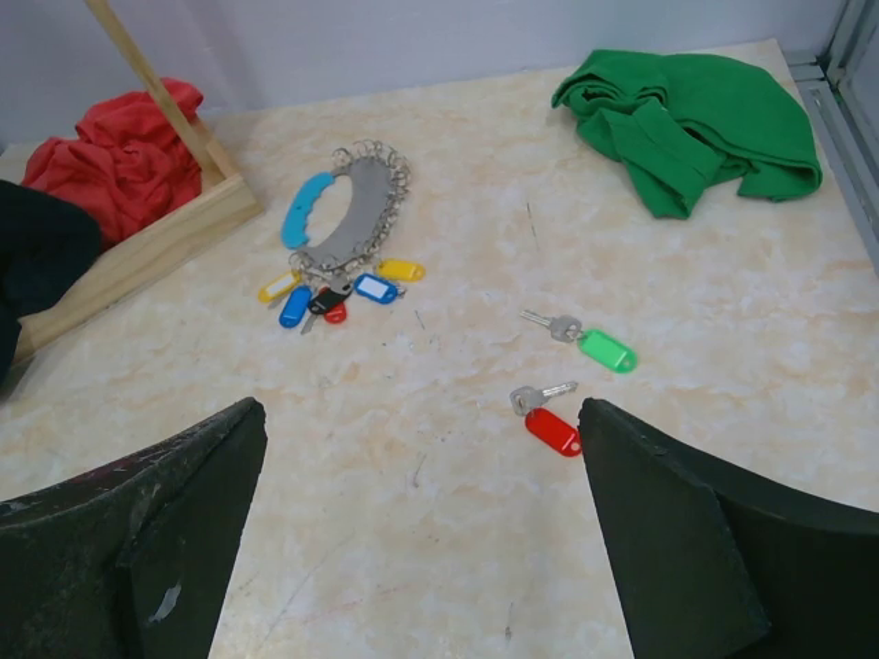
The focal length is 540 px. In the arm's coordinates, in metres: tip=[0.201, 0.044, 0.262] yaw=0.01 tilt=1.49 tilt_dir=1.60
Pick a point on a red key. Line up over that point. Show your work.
Red key: at (541, 422)
Spot straight below the gripper: (511, 585)
Error right in the picture ≈ 0.032 m
Error up in the picture ≈ 0.113 m
Picture right, in the arm's axes = (cos(yaw), sin(yaw)) = (cos(0.01), sin(0.01)) = (1.000, 0.010)
Picture up, in the arm's axes = (-sin(yaw), cos(yaw)) = (-0.010, 1.000)
Move = error right × picture right + error up × picture up = 0.032 × (1.000, 0.010) + 0.113 × (-0.010, 1.000) = (0.031, 0.113) m
New position = tip + move = (0.201, 0.044) + (0.031, 0.113) = (0.232, 0.157) m
Length of the move = √(0.031² + 0.113²) = 0.117 m
Already lined up (within 0.02 m)? 0.117 ≥ 0.02, so no
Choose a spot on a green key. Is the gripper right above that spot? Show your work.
Green key: at (596, 343)
Spot straight below the gripper: (511, 585)
Error right in the picture ≈ 0.084 m
Error up in the picture ≈ 0.175 m
Picture right, in the arm's axes = (cos(yaw), sin(yaw)) = (cos(0.01), sin(0.01)) = (1.000, 0.010)
Picture up, in the arm's axes = (-sin(yaw), cos(yaw)) = (-0.010, 1.000)
Move = error right × picture right + error up × picture up = 0.084 × (1.000, 0.010) + 0.175 × (-0.010, 1.000) = (0.082, 0.176) m
New position = tip + move = (0.201, 0.044) + (0.082, 0.176) = (0.283, 0.220) m
Length of the move = √(0.082² + 0.176²) = 0.194 m
Lined up (within 0.02 m)? 0.194 ≥ 0.02, so no
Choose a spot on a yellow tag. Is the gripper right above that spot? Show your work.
Yellow tag: at (404, 271)
Spot straight below the gripper: (511, 585)
Error right in the picture ≈ -0.080 m
Error up in the picture ≈ 0.283 m
Picture right, in the arm's axes = (cos(yaw), sin(yaw)) = (cos(0.01), sin(0.01)) = (1.000, 0.010)
Picture up, in the arm's axes = (-sin(yaw), cos(yaw)) = (-0.010, 1.000)
Move = error right × picture right + error up × picture up = -0.080 × (1.000, 0.010) + 0.283 × (-0.010, 1.000) = (-0.083, 0.282) m
New position = tip + move = (0.201, 0.044) + (-0.083, 0.282) = (0.118, 0.326) m
Length of the move = √((-0.083)² + 0.282²) = 0.294 m
Lined up (within 0.02 m)? 0.294 ≥ 0.02, so no
